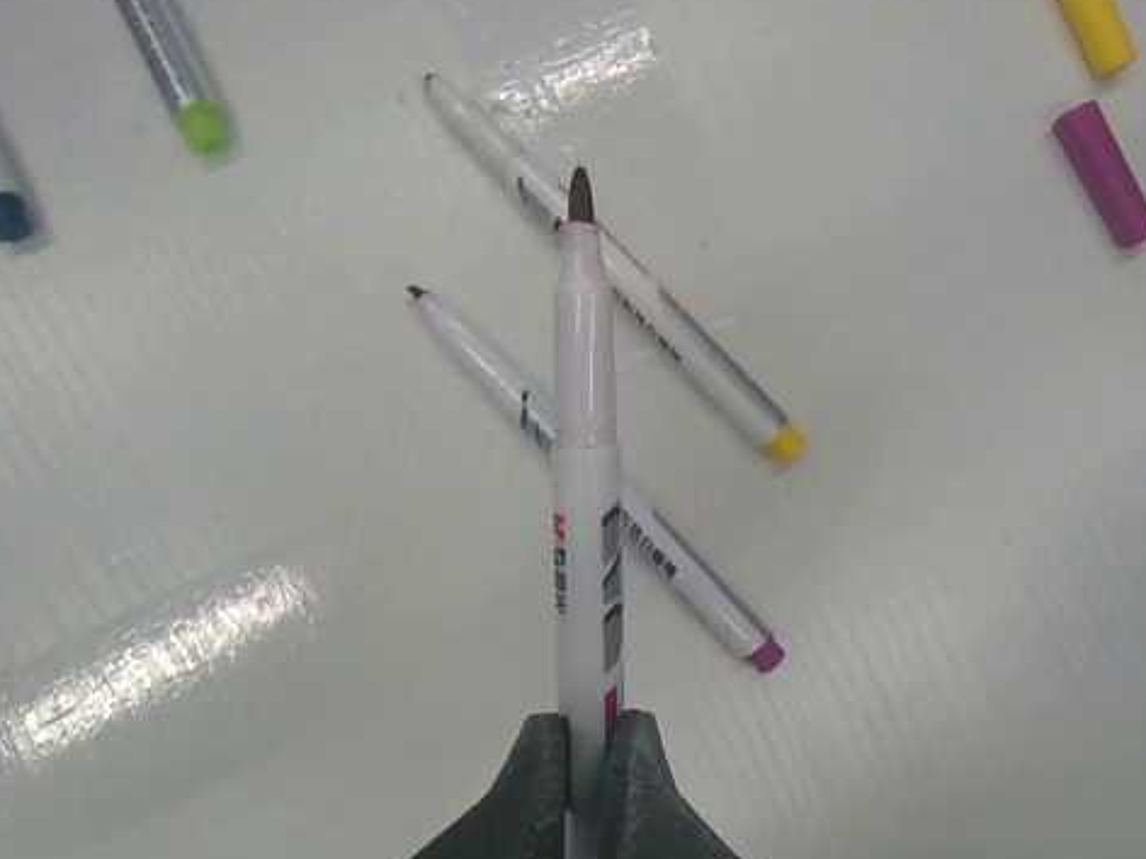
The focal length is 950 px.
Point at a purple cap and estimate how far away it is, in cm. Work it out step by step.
Pixel: (1086, 139)
Edge pixels: (1072, 110), (1139, 244)
Span in the image = sqrt((1139 - 1072)**2 + (244 - 110)**2) = 150 px
Actual span ~ 4.1 cm
Distance = focal length * actual span / span in the image = 950 * 4.1 / 150 = 26.0 cm
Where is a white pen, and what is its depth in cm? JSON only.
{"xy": [666, 321], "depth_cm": 23.7}
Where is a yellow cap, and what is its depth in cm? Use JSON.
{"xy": [790, 442], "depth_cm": 24.5}
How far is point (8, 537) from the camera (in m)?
0.218
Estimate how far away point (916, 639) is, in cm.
26.3
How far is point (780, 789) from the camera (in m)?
0.258
